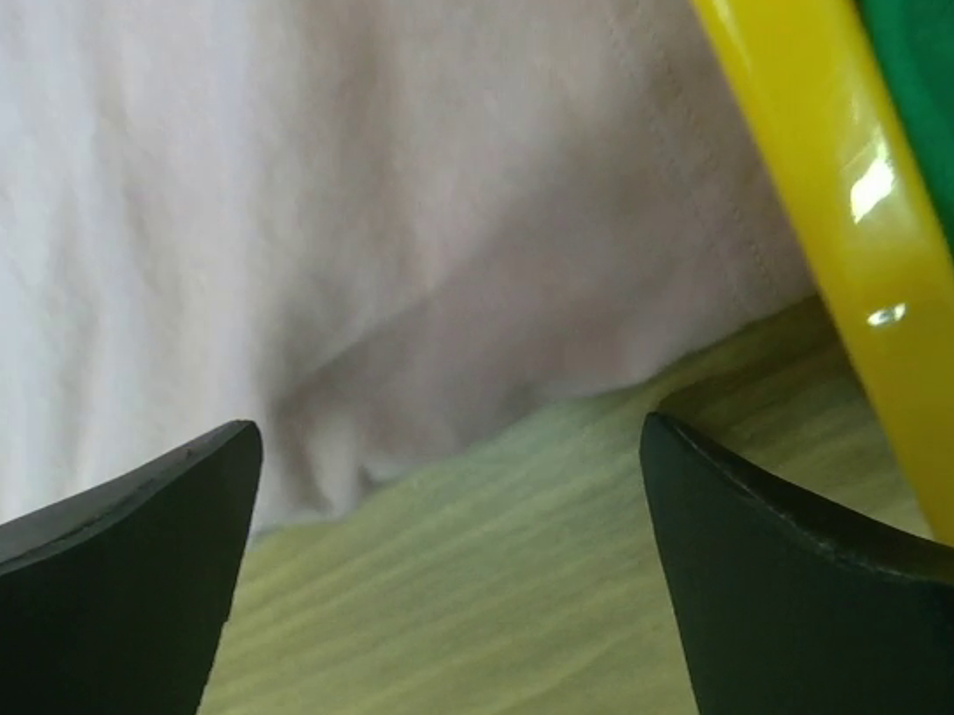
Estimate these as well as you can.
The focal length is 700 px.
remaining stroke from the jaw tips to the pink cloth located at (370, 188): 0.042 m
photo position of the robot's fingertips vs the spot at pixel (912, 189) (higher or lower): lower
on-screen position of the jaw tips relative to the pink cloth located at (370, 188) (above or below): below
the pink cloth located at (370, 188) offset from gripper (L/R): left: 0.017 m
